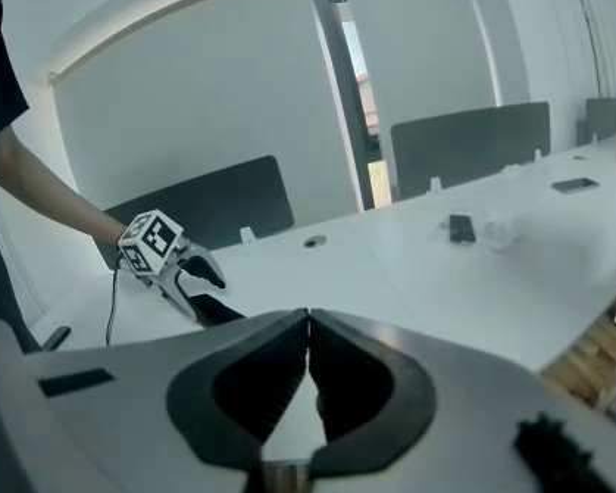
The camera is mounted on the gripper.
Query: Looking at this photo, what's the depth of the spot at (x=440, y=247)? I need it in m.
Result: 0.439 metres
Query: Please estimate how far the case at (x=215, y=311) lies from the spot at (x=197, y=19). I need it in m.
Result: 1.014 metres
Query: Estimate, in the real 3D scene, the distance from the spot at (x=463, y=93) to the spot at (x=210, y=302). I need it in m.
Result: 1.248 metres
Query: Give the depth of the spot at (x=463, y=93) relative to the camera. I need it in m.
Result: 0.726 metres
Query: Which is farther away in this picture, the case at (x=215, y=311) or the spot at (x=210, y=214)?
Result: the spot at (x=210, y=214)
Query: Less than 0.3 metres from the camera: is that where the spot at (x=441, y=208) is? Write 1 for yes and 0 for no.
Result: 0
